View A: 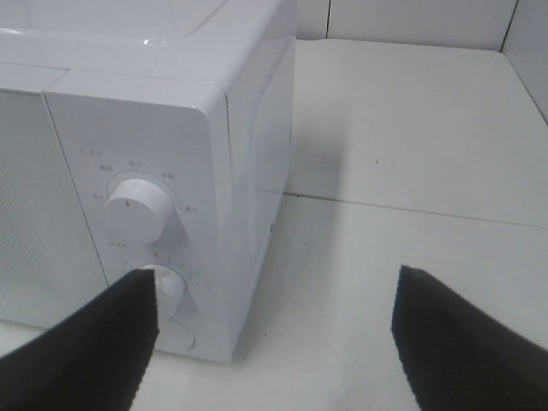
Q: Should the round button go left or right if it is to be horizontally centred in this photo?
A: right
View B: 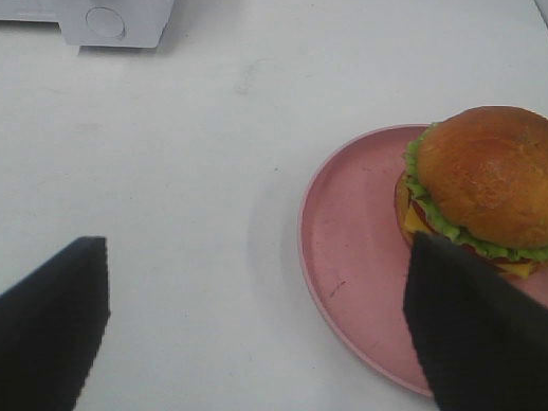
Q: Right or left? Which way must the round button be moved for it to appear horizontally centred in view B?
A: right
